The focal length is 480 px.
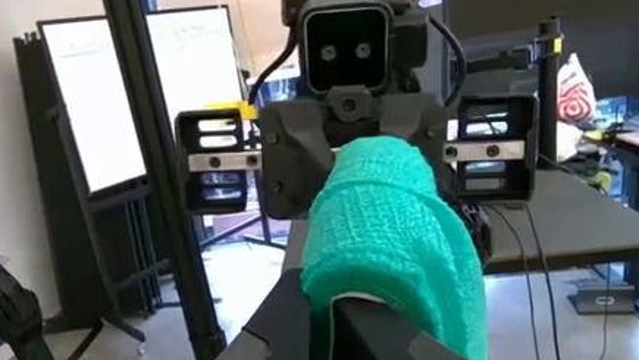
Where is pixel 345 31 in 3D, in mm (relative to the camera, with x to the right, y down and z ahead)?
(12, -75, 247)

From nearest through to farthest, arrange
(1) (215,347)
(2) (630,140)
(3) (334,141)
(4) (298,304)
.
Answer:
(4) (298,304) < (3) (334,141) < (1) (215,347) < (2) (630,140)

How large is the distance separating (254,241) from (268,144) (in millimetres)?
3379

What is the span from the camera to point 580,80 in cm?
284.7

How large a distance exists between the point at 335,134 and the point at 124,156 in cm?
274.0

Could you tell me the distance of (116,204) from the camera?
267.7 centimetres

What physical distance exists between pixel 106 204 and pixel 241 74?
4.197 feet

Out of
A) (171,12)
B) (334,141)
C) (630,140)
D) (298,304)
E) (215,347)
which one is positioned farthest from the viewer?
(171,12)

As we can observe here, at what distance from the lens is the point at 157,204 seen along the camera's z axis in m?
0.58

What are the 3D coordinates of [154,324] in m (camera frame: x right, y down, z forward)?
(-0.997, 0.869, 2.725)

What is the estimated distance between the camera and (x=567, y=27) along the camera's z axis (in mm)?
3136

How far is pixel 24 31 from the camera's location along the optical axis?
283.0cm

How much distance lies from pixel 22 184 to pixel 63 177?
1.163 ft

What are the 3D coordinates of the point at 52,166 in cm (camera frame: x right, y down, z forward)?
(-156.9, -8.0, 263.2)

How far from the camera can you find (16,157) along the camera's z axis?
8.834 ft

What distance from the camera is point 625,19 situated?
3.10 m

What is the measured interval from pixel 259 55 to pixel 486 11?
149.5 centimetres

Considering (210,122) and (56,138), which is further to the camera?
(56,138)

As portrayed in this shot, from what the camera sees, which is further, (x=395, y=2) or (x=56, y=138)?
(x=56, y=138)

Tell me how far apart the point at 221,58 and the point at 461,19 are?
1.58 metres

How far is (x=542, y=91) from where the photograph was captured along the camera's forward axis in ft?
4.41

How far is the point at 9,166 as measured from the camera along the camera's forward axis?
8.680 ft

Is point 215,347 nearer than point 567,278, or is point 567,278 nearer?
point 215,347
